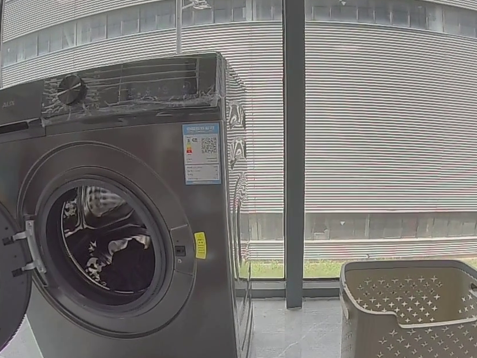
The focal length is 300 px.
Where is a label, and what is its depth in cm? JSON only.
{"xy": [200, 138], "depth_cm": 51.2}
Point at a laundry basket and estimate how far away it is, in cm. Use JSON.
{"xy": [412, 314], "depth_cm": 81.3}
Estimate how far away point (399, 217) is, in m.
1.221
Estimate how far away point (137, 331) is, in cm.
63.7
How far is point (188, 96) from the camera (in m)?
0.482
